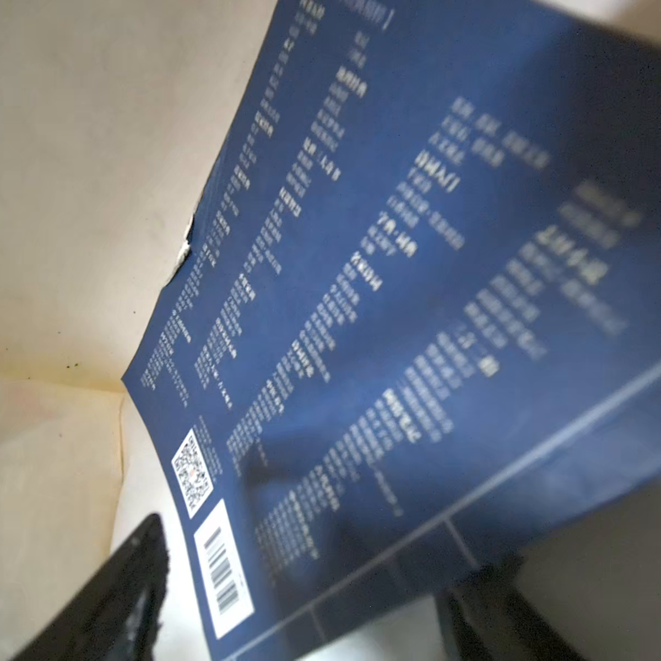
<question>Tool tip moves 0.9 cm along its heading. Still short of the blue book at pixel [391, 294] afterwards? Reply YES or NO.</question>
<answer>YES</answer>
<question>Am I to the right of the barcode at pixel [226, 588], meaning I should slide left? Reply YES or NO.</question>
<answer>YES</answer>
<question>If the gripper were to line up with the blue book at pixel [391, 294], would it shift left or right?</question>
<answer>My answer: right.</answer>
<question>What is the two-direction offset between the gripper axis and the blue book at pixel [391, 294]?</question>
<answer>Move 2.5 cm to the right and 5.3 cm up.</answer>
